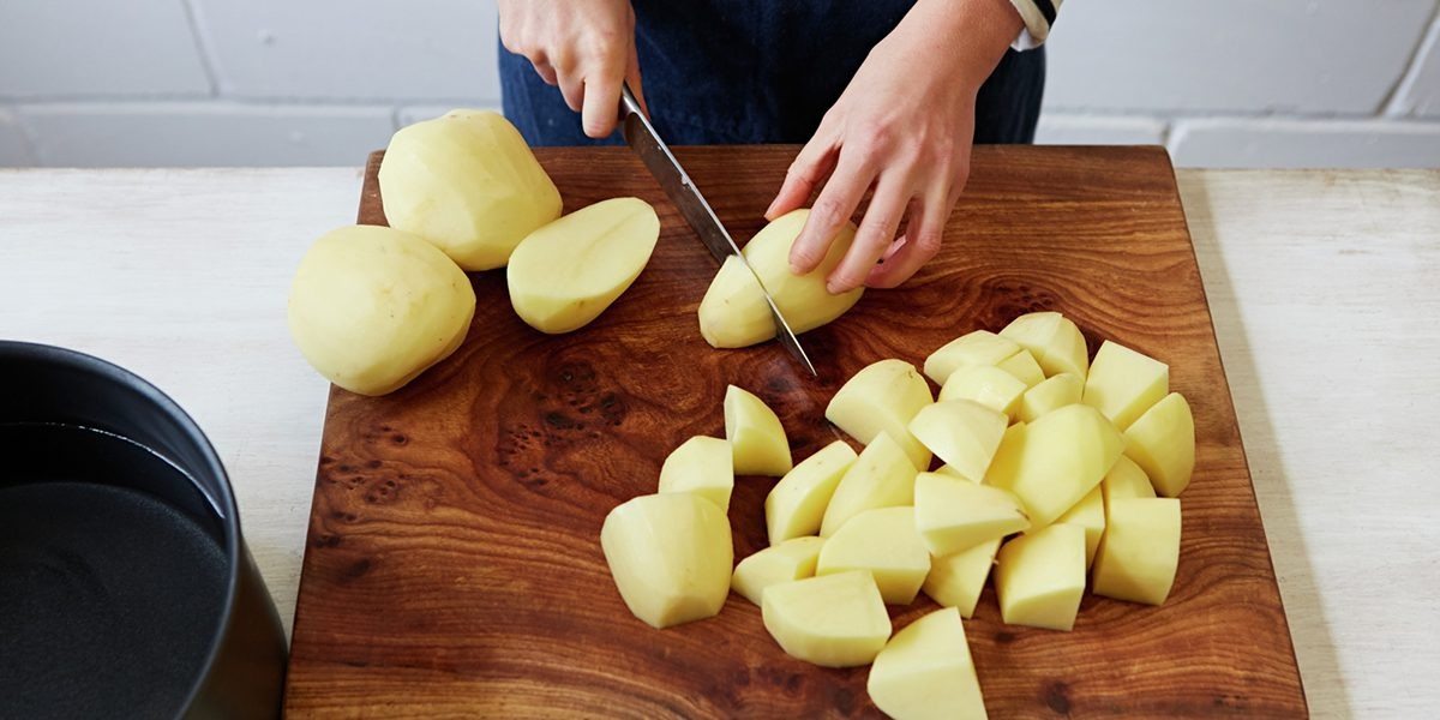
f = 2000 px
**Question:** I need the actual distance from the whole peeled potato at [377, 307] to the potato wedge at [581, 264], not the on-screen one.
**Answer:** About 0.112 m

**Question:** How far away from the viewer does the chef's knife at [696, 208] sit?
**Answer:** About 1.025 m

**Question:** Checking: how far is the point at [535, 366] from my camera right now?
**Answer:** About 0.994 m

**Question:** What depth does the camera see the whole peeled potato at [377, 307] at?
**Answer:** About 0.943 m

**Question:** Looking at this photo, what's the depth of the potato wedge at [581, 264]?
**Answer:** About 1.003 m

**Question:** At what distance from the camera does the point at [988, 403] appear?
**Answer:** About 0.936 m

